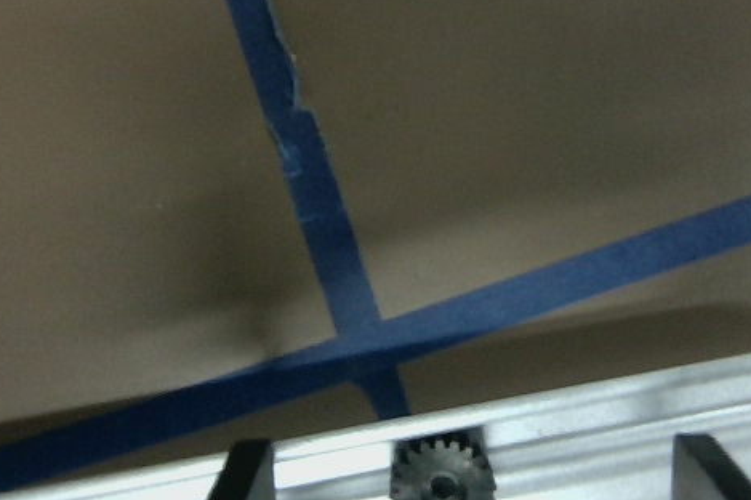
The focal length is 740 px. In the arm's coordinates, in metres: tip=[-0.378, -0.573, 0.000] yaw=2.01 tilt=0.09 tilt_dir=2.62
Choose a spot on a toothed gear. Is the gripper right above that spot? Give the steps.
Toothed gear: pixel (441, 479)
Where the gripper would land: (469, 463)
Gap right in the image ≈ -0.007 m
Gap up in the image ≈ 0.000 m
Image right, in the arm's axes = (cos(yaw), sin(yaw)) = (cos(2.01), sin(2.01)) = (-0.425, 0.905)
Image up, in the arm's axes = (-sin(yaw), cos(yaw)) = (-0.905, -0.425)
Move = gap right × image right + gap up × image up = -0.007 × (-0.425, 0.905) + 0.000 × (-0.905, -0.425) = (0.003, -0.006) m
Goal = tip + move = (-0.378, -0.573) + (0.003, -0.006) = (-0.375, -0.579) m
Length of the move = √(0.003² + (-0.006)²) = 0.007 m
Lined up (within 0.02 m)? 0.007 < 0.02, so yes
